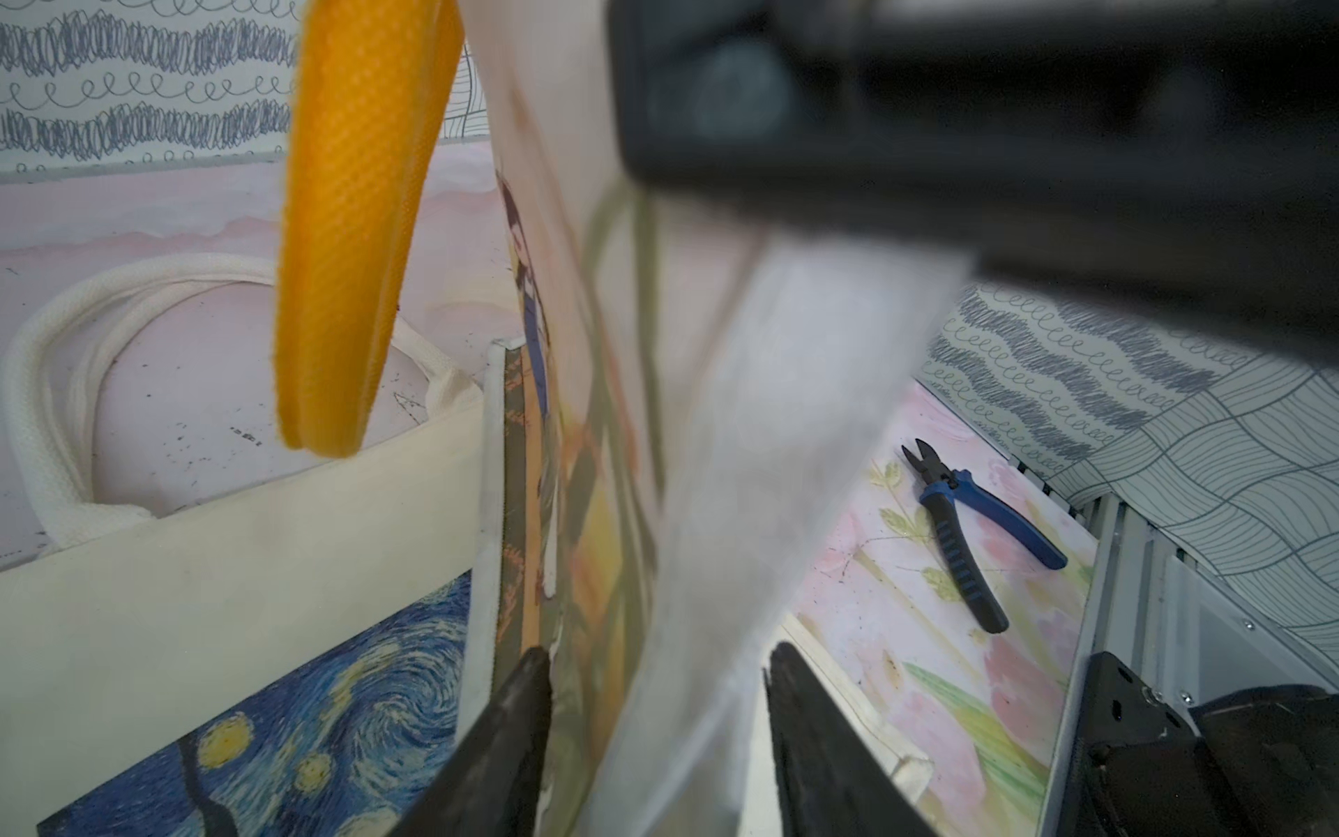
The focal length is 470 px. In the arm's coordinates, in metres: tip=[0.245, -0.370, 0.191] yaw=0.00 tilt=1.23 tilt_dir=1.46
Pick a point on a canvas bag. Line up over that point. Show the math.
Canvas bag: pixel (164, 614)
Spot straight below the gripper: (553, 782)
Gap right in the image ~ -0.185 m
Gap up in the image ~ 0.052 m
Image right, in the arm's axes = (cos(yaw), sin(yaw)) = (cos(0.00), sin(0.00)) = (1.000, 0.000)
Image up, in the arm's axes = (-sin(yaw), cos(yaw)) = (0.000, 1.000)
Move = gap right * image right + gap up * image up = -0.185 * (1.000, 0.000) + 0.052 * (0.000, 1.000) = (-0.185, 0.052) m
New position = tip + move = (0.245, -0.370) + (-0.185, 0.052) = (0.060, -0.318) m
Distance to move = sqrt((-0.185)**2 + 0.052**2) = 0.192 m
Lined up before the move (within 0.02 m)? 0.192 >= 0.02, so no
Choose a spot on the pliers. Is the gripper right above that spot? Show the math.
Pliers: pixel (950, 483)
Spot straight below the gripper: (553, 782)
Gap right in the image ~ 0.310 m
Gap up in the image ~ 0.202 m
Image right, in the arm's axes = (cos(yaw), sin(yaw)) = (cos(0.00), sin(0.00)) = (1.000, 0.000)
Image up, in the arm's axes = (-sin(yaw), cos(yaw)) = (0.000, 1.000)
Move = gap right * image right + gap up * image up = 0.310 * (1.000, 0.000) + 0.202 * (0.000, 1.000) = (0.310, 0.202) m
New position = tip + move = (0.245, -0.370) + (0.310, 0.202) = (0.555, -0.168) m
Distance to move = sqrt(0.310**2 + 0.202**2) = 0.370 m
Lined up (within 0.02 m)? 0.370 >= 0.02, so no
